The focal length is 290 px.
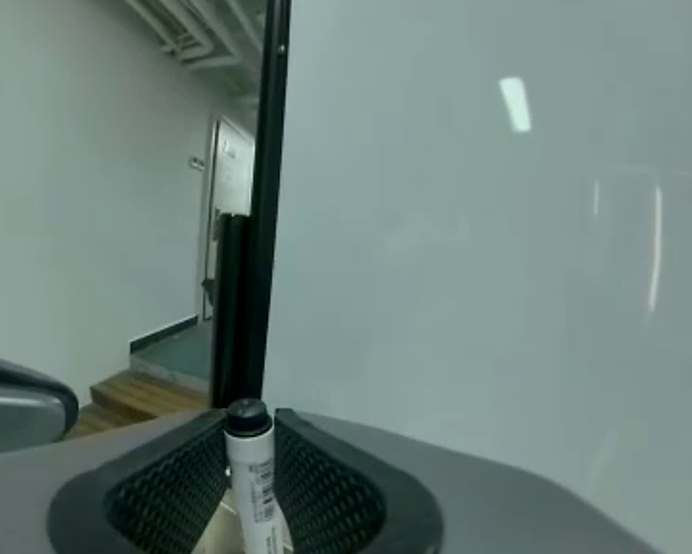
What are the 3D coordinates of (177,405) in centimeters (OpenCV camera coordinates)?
(-87.8, 73.0, 133.2)

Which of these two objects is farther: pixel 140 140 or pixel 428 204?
pixel 140 140

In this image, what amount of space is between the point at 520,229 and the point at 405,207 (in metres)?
0.057

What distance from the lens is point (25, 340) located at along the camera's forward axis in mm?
812

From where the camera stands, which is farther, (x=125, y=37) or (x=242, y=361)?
(x=125, y=37)

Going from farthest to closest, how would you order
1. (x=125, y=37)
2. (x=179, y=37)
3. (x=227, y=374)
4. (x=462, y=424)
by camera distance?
(x=179, y=37), (x=125, y=37), (x=227, y=374), (x=462, y=424)

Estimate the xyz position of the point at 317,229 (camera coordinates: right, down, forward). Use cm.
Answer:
(-1.6, -2.8, 16.8)

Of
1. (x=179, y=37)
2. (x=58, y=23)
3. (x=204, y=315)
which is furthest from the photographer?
(x=204, y=315)

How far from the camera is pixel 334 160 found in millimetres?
162

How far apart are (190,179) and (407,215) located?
8.064 ft

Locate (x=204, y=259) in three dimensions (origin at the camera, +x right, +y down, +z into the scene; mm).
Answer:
(-1277, -155, 2419)

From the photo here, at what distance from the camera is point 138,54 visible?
128.5 cm

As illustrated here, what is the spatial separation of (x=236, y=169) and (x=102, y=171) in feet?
5.889

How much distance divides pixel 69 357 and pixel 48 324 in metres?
0.246

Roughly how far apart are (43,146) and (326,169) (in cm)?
161.2

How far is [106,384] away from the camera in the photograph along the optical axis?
1.301m

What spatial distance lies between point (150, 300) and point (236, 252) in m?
2.053

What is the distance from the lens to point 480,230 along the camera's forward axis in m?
0.144

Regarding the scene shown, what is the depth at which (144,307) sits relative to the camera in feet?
5.551

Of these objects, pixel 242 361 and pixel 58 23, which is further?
pixel 58 23

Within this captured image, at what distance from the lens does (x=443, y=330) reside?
15.1 centimetres

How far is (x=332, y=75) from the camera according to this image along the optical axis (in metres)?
0.159

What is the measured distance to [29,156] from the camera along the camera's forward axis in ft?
2.424
